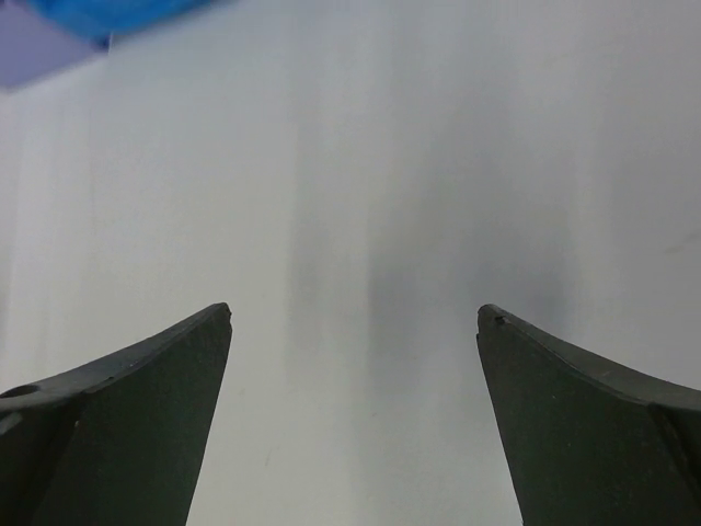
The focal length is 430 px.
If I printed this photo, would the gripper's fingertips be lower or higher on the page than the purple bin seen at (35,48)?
The gripper's fingertips are lower in the photo.

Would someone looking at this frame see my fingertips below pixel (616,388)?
No.

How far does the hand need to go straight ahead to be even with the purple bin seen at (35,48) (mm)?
It's 319 mm.

